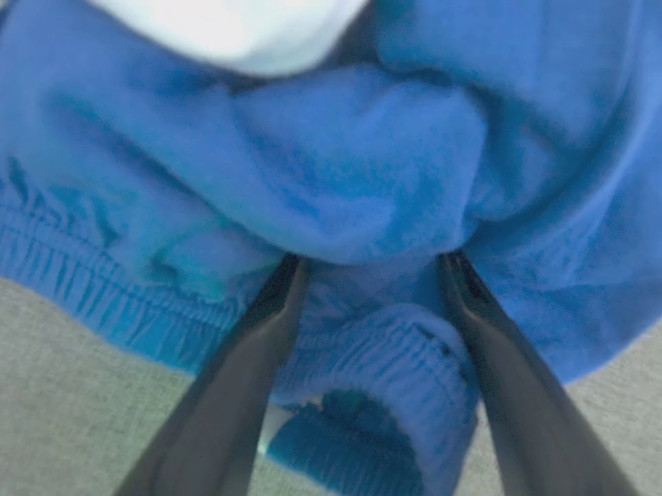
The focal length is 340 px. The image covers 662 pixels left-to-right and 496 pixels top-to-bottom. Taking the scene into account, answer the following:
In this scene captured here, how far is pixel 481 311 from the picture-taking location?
83mm

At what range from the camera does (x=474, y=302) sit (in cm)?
8.6

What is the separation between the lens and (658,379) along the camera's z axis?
103 millimetres

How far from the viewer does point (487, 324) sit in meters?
0.080
